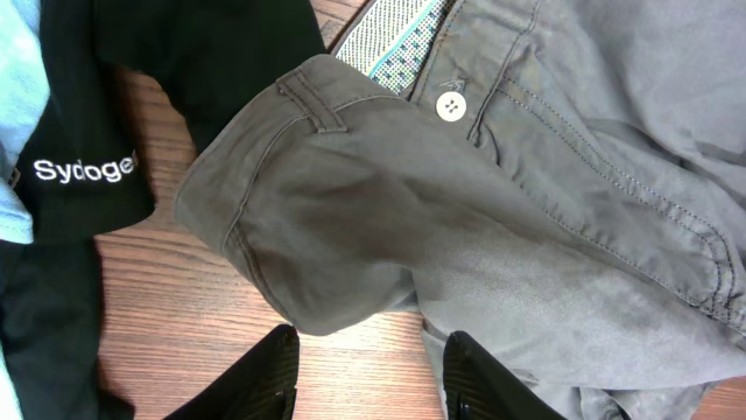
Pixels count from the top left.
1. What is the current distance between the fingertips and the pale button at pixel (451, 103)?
15 centimeters
